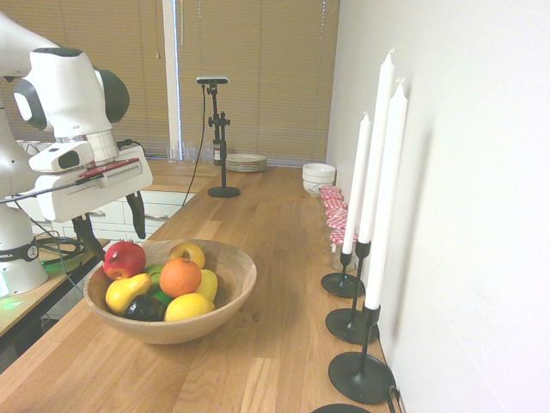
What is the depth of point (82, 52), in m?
0.53
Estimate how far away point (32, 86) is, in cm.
52.9
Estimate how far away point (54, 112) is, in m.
0.51
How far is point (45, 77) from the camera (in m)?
0.50
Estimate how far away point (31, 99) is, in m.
0.53
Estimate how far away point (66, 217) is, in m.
0.54
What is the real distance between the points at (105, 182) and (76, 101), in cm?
14.0
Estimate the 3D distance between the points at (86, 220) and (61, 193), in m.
0.07
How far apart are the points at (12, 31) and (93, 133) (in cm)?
32.0
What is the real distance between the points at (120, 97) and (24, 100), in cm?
15.1
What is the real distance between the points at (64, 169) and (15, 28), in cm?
36.7
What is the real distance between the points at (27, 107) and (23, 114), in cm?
4.0
